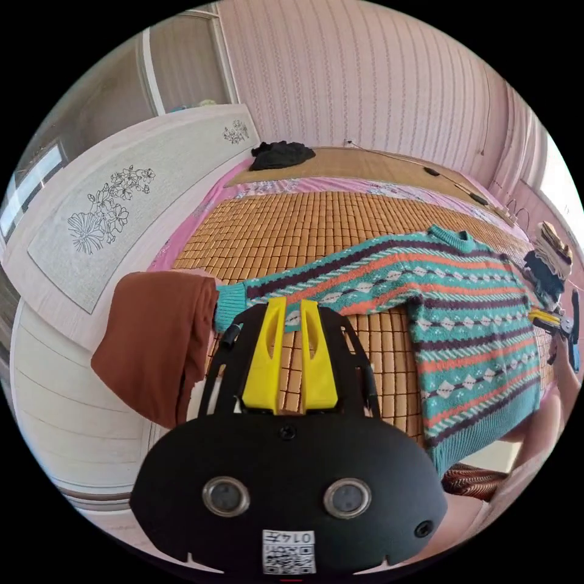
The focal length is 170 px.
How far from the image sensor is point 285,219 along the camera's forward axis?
1.777 feet

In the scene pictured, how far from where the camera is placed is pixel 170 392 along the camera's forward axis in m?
0.184

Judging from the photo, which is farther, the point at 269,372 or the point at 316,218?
the point at 316,218

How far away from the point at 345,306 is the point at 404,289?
0.136m

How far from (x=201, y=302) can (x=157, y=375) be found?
134 mm

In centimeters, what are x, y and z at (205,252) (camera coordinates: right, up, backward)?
(-28.3, 14.6, -50.1)

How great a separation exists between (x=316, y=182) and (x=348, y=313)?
27.22 inches

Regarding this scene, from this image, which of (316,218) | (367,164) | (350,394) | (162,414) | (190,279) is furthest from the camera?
(367,164)

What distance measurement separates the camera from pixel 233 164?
930mm

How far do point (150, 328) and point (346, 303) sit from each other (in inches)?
13.82

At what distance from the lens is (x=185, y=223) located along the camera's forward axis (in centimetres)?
64.0

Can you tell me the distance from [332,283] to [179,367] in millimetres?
326

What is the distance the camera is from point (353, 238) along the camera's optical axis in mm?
453

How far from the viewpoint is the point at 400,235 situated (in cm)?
41.8

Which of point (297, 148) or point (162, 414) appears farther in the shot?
point (297, 148)

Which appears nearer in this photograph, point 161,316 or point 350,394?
point 350,394

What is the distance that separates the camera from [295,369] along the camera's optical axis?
11.41 inches

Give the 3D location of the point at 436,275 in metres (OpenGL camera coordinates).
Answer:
(0.356, 0.055, -0.335)

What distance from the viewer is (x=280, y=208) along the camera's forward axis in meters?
0.591

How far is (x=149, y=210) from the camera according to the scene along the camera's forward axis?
18.75 inches

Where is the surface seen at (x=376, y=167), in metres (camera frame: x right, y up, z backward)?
(0.521, 0.818, -0.813)

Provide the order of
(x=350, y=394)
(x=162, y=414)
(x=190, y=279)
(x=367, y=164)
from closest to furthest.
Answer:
(x=350, y=394)
(x=162, y=414)
(x=190, y=279)
(x=367, y=164)

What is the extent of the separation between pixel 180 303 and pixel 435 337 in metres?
0.466
